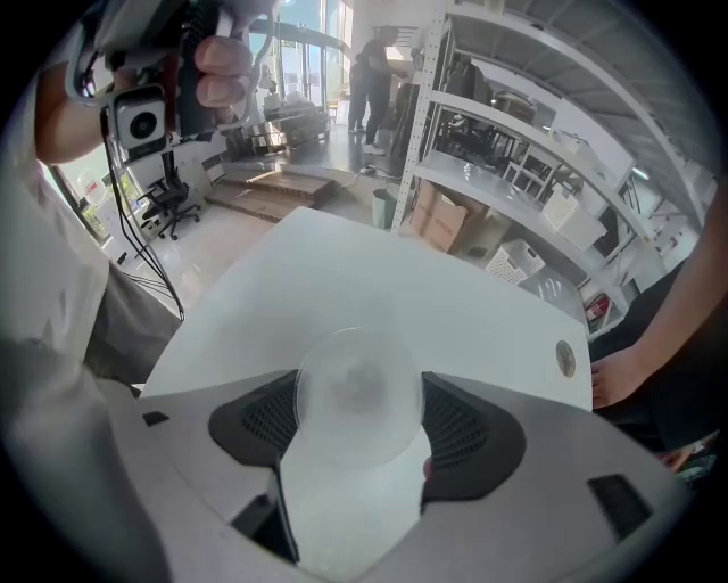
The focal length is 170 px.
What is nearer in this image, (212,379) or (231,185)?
(212,379)

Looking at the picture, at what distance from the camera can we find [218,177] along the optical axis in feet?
6.344

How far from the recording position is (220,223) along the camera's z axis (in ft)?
4.834

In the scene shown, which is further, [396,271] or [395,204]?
[395,204]

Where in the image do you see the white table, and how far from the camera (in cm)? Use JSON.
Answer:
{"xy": [374, 285], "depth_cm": 21.3}

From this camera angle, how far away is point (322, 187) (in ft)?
4.950

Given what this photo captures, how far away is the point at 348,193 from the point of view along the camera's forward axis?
162.3 cm

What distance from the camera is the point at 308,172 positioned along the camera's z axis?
63.37 inches

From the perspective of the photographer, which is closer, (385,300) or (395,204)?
(385,300)

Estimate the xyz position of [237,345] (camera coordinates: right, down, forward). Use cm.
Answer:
(-14.1, 6.4, 16.4)

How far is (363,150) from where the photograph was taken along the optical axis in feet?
6.270

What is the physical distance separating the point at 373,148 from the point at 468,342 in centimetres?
259.8

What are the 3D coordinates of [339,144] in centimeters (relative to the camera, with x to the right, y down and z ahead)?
(-32.6, -212.6, 206.5)

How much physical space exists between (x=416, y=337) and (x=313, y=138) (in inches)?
128.22

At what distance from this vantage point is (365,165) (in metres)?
1.584

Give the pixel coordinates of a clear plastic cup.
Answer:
(357, 387)

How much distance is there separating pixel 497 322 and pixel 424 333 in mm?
108

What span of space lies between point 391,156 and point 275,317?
2.403m

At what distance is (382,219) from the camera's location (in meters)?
1.376
